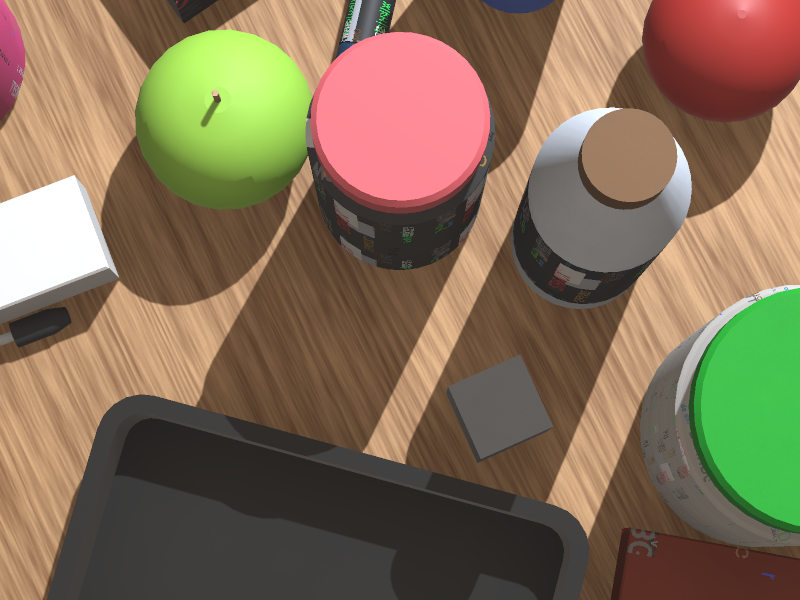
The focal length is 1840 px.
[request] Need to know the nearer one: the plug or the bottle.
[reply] the bottle
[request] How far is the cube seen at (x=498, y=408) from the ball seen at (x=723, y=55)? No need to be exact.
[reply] 16 centimeters
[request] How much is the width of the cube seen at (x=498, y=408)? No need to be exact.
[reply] 3 centimeters
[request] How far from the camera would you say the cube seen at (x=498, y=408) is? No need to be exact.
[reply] 70 centimeters
